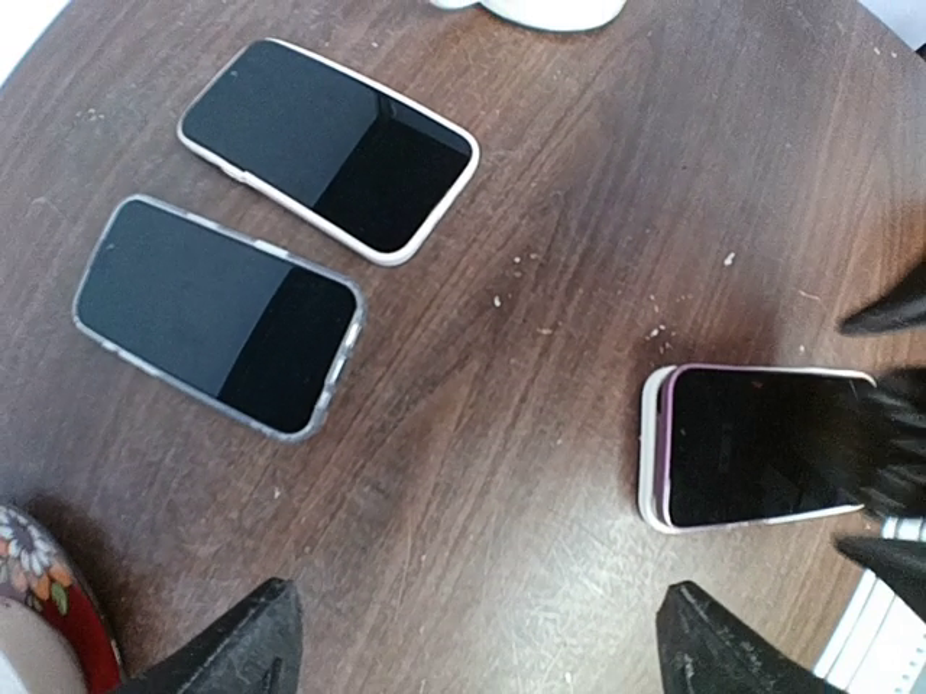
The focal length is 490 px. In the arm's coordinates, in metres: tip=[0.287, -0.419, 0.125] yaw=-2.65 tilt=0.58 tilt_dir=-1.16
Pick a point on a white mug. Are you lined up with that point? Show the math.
White mug: pixel (570, 18)
Going straight down, the gripper lands at: (465, 523)
Gap right in the picture ≈ 0.054 m
Gap up in the picture ≈ 0.262 m
Picture right, in the arm's axes = (cos(yaw), sin(yaw)) = (cos(-2.65), sin(-2.65)) = (-0.882, -0.472)
Picture up, in the arm's axes = (-sin(yaw), cos(yaw)) = (0.472, -0.882)
Move = gap right × picture right + gap up × picture up = 0.054 × (-0.882, -0.472) + 0.262 × (0.472, -0.882) = (0.076, -0.257) m
New position = tip + move = (0.287, -0.419) + (0.076, -0.257) = (0.363, -0.676) m
Distance to move = √(0.076² + (-0.257)²) = 0.268 m
Lined up (within 0.02 m)? 0.268 ≥ 0.02, so no
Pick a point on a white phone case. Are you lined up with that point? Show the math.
White phone case: pixel (384, 259)
Going straight down, the gripper lands at: (465, 523)
Gap right in the picture ≈ -0.037 m
Gap up in the picture ≈ 0.112 m
Picture right, in the arm's axes = (cos(yaw), sin(yaw)) = (cos(-2.65), sin(-2.65)) = (-0.882, -0.472)
Picture up, in the arm's axes = (-sin(yaw), cos(yaw)) = (0.472, -0.882)
Move = gap right × picture right + gap up × picture up = -0.037 × (-0.882, -0.472) + 0.112 × (0.472, -0.882) = (0.085, -0.081) m
New position = tip + move = (0.287, -0.419) + (0.085, -0.081) = (0.372, -0.500) m
Distance to move = √(0.085² + (-0.081)²) = 0.117 m
Lined up (within 0.02 m)? 0.117 ≥ 0.02, so no
